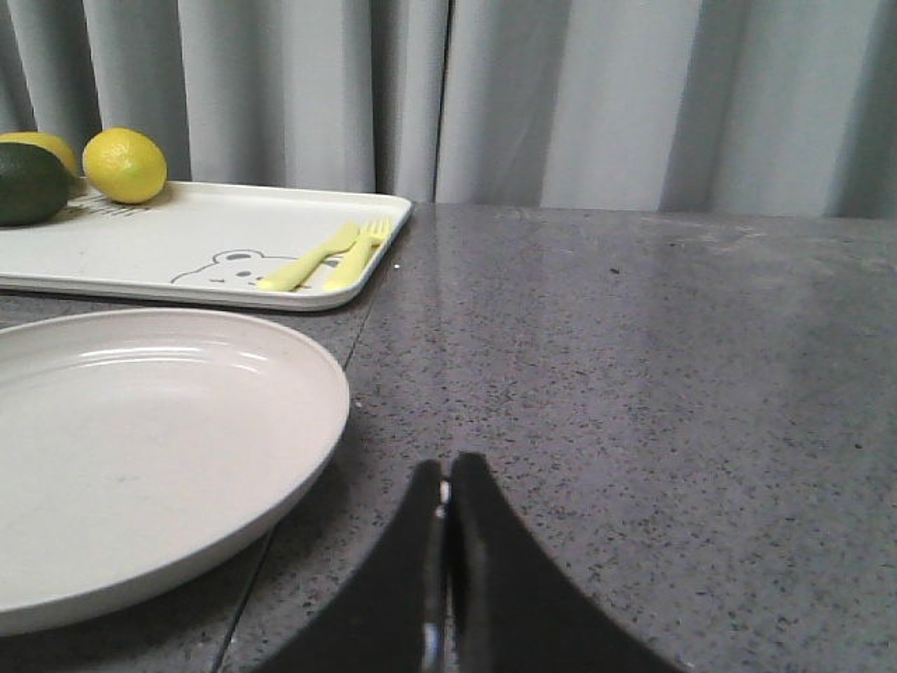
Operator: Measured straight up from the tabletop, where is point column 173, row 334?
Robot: Approx. 17 mm
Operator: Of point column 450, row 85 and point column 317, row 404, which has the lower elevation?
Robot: Point column 317, row 404
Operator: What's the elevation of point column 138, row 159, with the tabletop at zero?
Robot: Approx. 48 mm
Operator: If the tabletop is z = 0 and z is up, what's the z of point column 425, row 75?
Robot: Approx. 120 mm
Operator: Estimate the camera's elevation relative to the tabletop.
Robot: Approx. 169 mm
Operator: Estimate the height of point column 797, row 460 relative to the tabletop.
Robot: Approx. 0 mm
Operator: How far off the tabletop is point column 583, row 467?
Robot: Approx. 0 mm
